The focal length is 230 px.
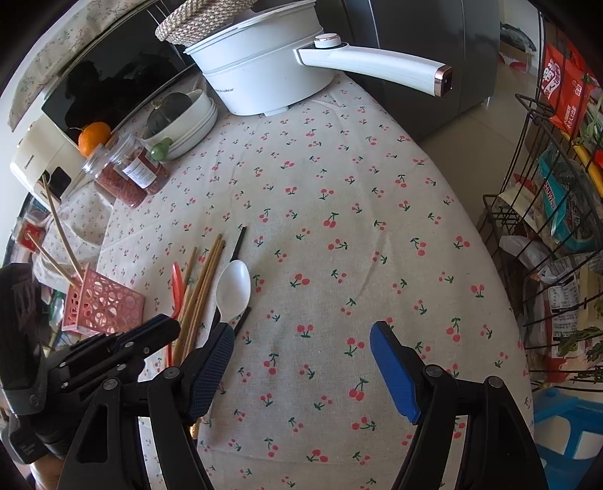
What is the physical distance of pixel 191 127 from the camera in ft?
1.06

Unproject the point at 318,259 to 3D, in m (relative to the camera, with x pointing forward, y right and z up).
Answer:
(0.210, 0.013, 0.006)

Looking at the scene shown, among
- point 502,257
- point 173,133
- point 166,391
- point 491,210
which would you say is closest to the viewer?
point 166,391

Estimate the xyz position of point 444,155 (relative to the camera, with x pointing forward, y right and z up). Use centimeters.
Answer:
(55.4, 43.0, 33.3)

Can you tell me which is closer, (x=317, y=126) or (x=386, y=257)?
(x=386, y=257)

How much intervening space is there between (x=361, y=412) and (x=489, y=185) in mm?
696

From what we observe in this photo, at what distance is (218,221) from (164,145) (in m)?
0.19

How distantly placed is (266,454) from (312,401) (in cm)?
6.8

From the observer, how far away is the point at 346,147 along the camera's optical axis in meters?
0.26

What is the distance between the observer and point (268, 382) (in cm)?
17.8

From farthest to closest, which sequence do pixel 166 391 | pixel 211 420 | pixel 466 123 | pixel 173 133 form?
pixel 466 123 → pixel 173 133 → pixel 211 420 → pixel 166 391

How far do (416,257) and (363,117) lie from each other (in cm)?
22.0

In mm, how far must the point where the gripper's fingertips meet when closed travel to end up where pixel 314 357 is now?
61

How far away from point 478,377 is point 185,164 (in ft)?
1.62

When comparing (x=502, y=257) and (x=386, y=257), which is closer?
(x=386, y=257)

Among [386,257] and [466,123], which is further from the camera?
[466,123]

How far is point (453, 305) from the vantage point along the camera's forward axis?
0.15 m

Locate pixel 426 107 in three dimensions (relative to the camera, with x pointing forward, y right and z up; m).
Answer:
(0.463, 0.337, 0.433)

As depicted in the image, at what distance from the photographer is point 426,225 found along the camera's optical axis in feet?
0.62

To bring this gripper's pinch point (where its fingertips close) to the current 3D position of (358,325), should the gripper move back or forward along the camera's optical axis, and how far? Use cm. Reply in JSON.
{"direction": "forward", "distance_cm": 4.7}

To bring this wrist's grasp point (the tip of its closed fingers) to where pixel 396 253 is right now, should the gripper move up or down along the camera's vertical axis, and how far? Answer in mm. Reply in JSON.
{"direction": "up", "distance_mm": 47}

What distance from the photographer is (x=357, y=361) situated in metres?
0.16

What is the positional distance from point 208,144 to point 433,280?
1.329ft

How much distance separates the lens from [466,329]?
14.3 cm

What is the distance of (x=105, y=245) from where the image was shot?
0.35 meters

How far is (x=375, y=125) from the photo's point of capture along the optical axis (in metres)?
0.26

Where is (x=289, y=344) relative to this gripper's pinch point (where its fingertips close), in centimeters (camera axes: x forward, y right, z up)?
(5.7, -1.3, -2.9)
